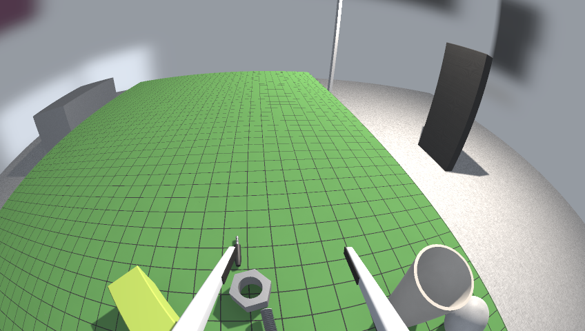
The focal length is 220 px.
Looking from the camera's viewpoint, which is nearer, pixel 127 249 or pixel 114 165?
pixel 127 249

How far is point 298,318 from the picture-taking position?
18.0 cm

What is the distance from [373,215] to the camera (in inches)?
11.93

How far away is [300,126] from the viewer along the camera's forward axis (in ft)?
1.757

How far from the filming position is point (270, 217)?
11.46 inches

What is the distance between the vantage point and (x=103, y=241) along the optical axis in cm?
21.2

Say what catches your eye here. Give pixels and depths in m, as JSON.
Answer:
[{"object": "ball", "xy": [468, 316], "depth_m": 0.122}, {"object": "cup", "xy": [437, 283], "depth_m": 0.165}, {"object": "nut", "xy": [248, 280], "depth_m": 0.201}, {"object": "plug", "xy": [239, 257], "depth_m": 0.227}, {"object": "block", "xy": [142, 303], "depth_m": 0.130}]

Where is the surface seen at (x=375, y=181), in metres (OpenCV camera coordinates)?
(0.152, 0.028, 0.372)

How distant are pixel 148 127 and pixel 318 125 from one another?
1.534 ft

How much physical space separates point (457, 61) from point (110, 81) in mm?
3451

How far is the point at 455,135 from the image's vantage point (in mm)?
1594

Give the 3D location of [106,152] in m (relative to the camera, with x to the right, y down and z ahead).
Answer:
(-0.457, -0.031, 0.390)

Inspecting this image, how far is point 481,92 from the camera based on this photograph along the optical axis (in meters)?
1.275

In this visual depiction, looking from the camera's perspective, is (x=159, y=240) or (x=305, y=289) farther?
(x=159, y=240)

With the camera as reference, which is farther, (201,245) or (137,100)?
(137,100)

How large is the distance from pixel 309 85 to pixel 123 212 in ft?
2.711

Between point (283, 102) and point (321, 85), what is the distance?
31.4 cm

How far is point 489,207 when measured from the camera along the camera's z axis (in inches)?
52.90
